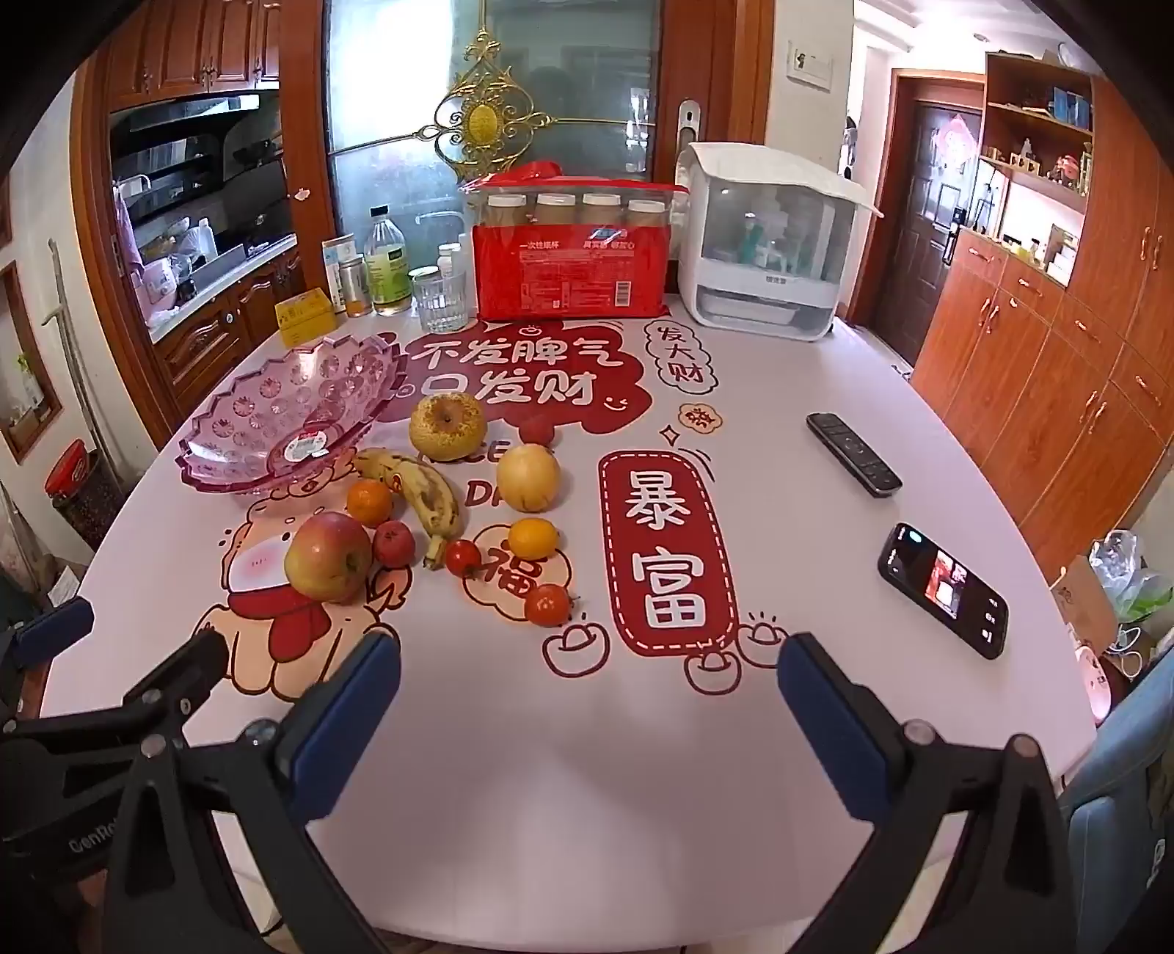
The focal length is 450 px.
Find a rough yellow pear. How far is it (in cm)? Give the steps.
Pixel: (447, 425)
Edges: (448, 393), (448, 461)
Size in the image = 461 - 393 = 68 px
True size ≈ 6.1 cm
Depth = focal length * true size / size in the image = 450 * 6.1 / 68 = 40.4 cm
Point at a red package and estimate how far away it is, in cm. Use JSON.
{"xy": [571, 257], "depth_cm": 56.2}
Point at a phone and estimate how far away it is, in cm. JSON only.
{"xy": [943, 591], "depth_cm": 29.8}
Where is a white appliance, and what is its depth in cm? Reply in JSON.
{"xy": [770, 243], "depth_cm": 53.7}
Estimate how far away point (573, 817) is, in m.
0.208
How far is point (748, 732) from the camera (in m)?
0.244
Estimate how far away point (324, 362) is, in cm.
46.2
